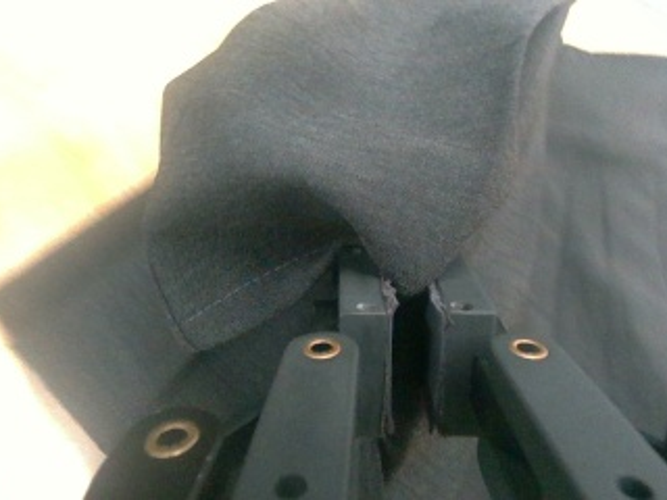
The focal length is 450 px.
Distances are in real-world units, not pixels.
Question: The point at column 151, row 367 to the point at column 92, row 419, how far? Round it.
Answer: 3 centimetres.

Question: Verify: the hem at column 405, row 271 has smaller depth from the camera than the point at column 549, row 246. True or false?
Answer: True.

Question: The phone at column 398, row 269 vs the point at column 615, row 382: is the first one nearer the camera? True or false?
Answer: Not in this picture.

Question: Compared with the point at column 628, row 248, is the point at column 103, row 86 closer to the camera? True or false?
Answer: False.

